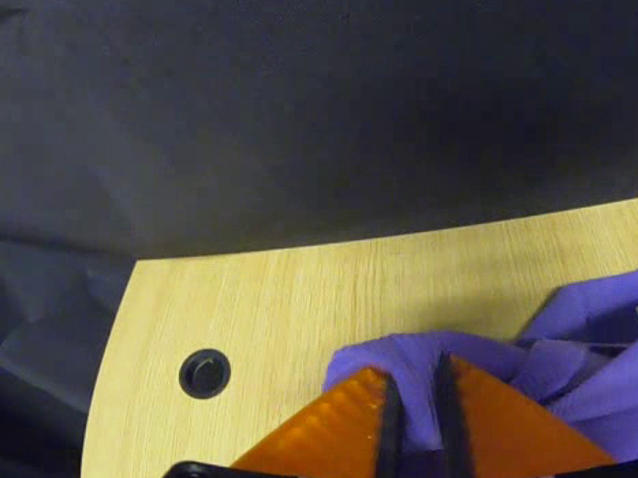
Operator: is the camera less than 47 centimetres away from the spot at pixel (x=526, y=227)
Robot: Yes
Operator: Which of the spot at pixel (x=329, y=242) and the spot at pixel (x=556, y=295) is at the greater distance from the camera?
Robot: The spot at pixel (x=329, y=242)
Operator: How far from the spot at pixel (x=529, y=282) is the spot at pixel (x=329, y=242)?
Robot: 17.7 centimetres
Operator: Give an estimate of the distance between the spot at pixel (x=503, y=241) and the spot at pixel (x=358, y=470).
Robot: 27.7 centimetres
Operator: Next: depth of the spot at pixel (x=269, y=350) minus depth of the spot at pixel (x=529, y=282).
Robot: 7.3 centimetres
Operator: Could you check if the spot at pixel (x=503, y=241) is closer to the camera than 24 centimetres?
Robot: No
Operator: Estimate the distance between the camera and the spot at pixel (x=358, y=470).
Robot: 8.6 centimetres
